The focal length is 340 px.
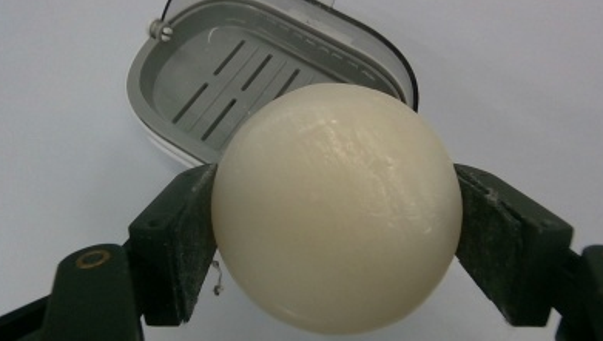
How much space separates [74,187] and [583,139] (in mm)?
286

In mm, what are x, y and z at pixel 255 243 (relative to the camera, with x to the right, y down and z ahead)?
(-10, 16, 75)

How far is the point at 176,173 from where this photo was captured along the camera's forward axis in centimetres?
19.2

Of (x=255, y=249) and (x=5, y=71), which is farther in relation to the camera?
(x=5, y=71)

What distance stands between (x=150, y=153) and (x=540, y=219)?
0.19 m

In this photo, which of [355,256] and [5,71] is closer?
[355,256]

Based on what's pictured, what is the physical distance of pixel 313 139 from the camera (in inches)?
2.80

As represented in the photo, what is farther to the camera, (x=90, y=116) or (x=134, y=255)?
(x=90, y=116)

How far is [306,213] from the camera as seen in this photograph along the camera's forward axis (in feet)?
0.23

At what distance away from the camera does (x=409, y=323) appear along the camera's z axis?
0.17 metres

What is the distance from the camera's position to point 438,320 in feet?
0.56

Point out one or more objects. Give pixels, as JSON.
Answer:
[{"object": "soap dish", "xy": [212, 84]}]

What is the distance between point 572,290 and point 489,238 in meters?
0.02

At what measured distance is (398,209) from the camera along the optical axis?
70 millimetres

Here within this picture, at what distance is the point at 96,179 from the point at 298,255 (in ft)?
0.57

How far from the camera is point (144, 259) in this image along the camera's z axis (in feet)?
0.21

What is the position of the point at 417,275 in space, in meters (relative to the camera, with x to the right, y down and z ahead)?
(0.025, 0.023, 0.072)

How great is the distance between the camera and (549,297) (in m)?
0.07
